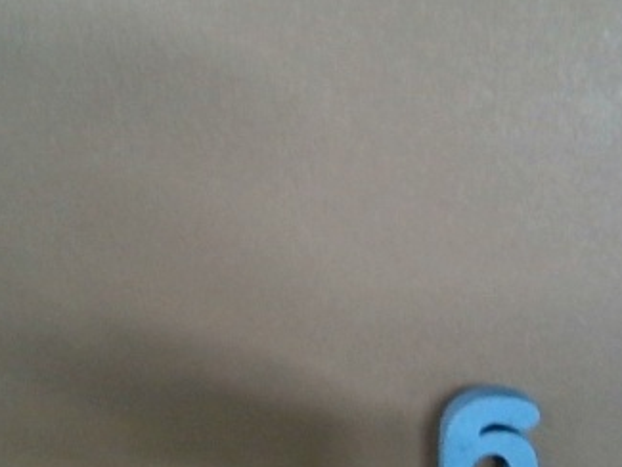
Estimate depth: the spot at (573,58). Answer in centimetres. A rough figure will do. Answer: I'd say 17 cm.
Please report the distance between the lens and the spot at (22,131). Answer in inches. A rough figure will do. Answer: About 7 in from the camera.
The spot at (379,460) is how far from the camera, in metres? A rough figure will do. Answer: 0.18 m or so.
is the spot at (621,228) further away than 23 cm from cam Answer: no
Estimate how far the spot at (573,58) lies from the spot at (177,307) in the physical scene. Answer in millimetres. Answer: Roughly 106 mm in a straight line.
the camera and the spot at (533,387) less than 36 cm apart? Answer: yes
